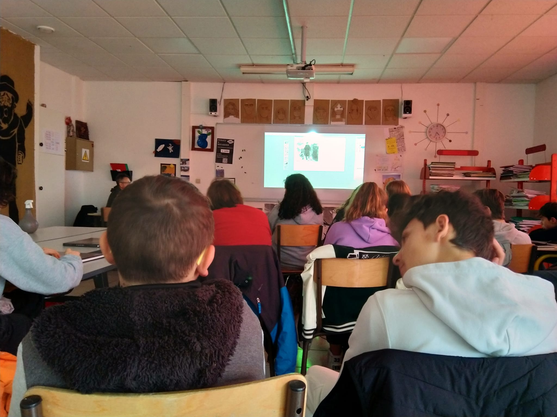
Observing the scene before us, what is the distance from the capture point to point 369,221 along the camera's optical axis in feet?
7.14

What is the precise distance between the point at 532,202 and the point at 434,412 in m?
4.17

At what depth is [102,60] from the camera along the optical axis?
4430 millimetres

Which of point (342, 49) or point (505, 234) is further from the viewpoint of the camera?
point (342, 49)

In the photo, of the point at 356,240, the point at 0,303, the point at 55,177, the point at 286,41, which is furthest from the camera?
the point at 55,177

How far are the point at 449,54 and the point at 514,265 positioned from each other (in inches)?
105

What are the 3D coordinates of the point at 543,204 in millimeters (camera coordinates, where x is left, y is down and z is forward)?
(-2822, -48, 3814)

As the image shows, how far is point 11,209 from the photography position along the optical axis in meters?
3.87

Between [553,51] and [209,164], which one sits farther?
[209,164]

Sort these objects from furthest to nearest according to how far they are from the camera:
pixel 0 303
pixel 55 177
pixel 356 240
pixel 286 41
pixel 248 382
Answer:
pixel 55 177 → pixel 286 41 → pixel 356 240 → pixel 0 303 → pixel 248 382

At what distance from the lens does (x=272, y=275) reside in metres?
1.69

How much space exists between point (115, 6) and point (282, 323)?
120 inches

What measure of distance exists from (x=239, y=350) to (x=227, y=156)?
4696mm

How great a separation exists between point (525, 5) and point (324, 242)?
8.29 ft

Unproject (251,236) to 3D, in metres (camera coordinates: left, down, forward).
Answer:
(0.15, 0.16, 2.02)

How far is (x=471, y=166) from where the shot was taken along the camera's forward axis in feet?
15.9

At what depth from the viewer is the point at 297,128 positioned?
5102mm

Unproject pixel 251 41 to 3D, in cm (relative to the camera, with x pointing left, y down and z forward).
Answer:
(28, -175, 375)

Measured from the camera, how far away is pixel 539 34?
337 centimetres

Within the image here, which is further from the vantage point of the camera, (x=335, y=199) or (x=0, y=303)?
(x=335, y=199)

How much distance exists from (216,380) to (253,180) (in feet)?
15.3

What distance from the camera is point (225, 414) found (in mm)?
594

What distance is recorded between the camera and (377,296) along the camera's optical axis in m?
0.73
